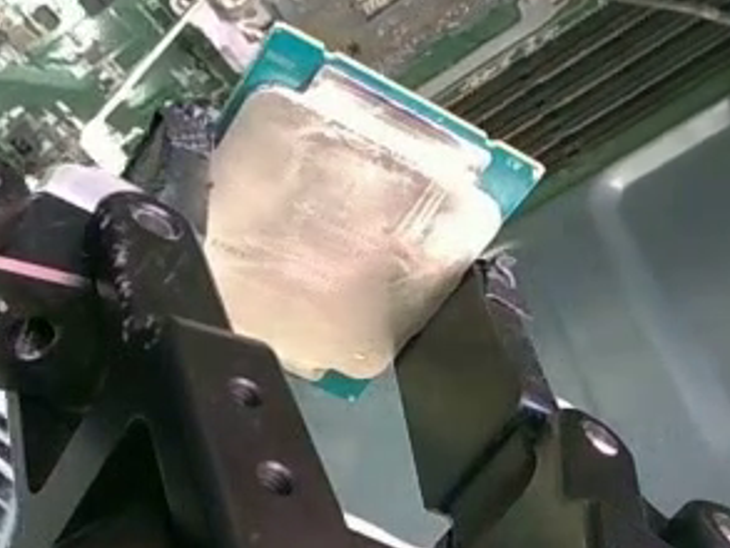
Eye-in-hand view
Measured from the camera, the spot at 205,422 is 0.079 m away.
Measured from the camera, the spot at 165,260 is 0.105 m away.
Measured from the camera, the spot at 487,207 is 0.144 m away.
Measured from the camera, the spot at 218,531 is 0.070 m away.
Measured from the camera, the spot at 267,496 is 0.075 m away.
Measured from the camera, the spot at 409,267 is 0.148 m away.
